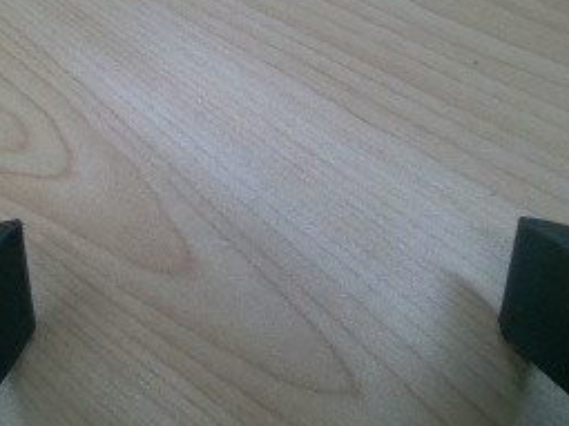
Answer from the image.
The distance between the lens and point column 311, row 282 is 101 mm.
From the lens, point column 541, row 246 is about 80 mm away.
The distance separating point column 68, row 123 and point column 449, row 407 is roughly 101 mm.
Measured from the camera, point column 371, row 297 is 101 mm away.
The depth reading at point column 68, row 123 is 110 mm.
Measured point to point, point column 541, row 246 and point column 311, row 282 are 41 mm apart.
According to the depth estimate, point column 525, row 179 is 118 mm from the camera.
